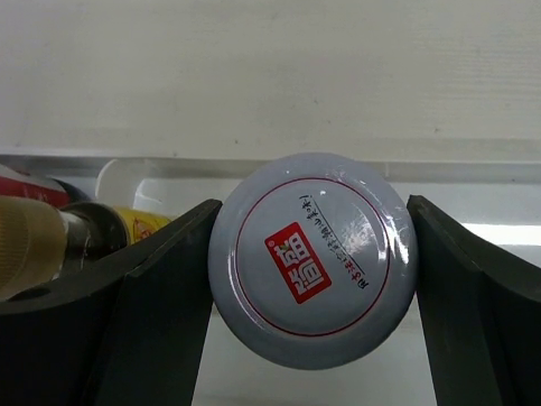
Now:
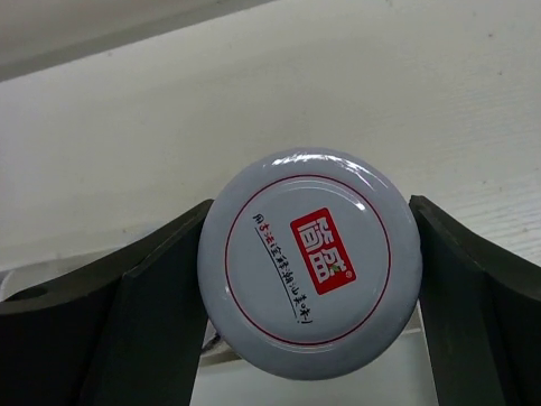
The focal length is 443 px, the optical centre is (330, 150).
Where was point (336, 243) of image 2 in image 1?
moved
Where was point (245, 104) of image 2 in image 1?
[406, 25]
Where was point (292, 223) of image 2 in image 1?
moved
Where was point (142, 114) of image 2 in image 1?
[274, 9]
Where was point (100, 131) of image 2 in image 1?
[219, 18]
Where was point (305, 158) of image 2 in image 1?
moved
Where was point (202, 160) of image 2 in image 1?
[344, 80]
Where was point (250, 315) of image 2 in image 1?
moved
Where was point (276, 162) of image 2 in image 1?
moved
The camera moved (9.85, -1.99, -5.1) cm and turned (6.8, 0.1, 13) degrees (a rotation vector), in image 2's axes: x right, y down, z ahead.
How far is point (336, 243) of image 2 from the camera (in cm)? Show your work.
In image 1: it moved, so can't triangulate
Depth ≈ 10.9 cm
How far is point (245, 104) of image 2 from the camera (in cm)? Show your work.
In image 1: (406, 25)
Lens distortion: small
Without the rotation = (406, 25) rotated by (-6.8, -0.1, -13) degrees = (380, 67)
Disparity in x = 380 - 245 = 135 px
Pixels from centre = 380 - 330 = 50 px
Depth = (focal length × move right - pixels from centre × move ahead) / disparity = (443 × 9.85 - 50 × (-5.1)) / 135 = (4363.55 - (-255)) / 135 = 4618.55 / 135 = 34.2 cm
